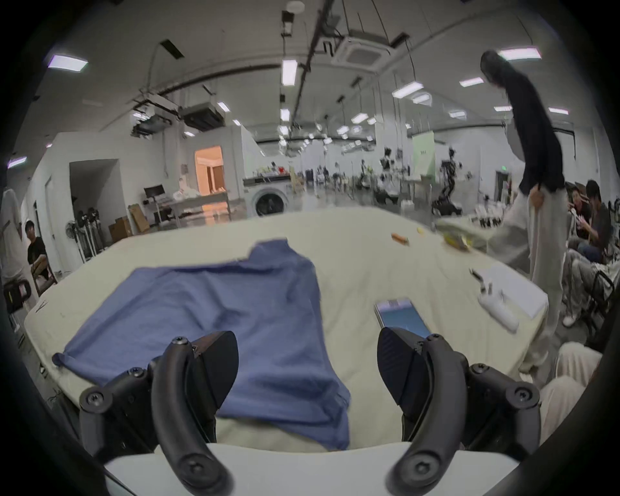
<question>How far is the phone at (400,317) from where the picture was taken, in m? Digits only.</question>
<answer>0.28</answer>
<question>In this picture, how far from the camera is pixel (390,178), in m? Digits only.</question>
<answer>4.56</answer>
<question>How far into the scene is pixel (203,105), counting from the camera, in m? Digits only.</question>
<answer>3.92</answer>
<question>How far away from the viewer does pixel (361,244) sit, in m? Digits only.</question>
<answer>0.61</answer>
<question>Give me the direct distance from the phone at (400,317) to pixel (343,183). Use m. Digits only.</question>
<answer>8.93</answer>
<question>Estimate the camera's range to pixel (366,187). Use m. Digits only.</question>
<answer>8.57</answer>
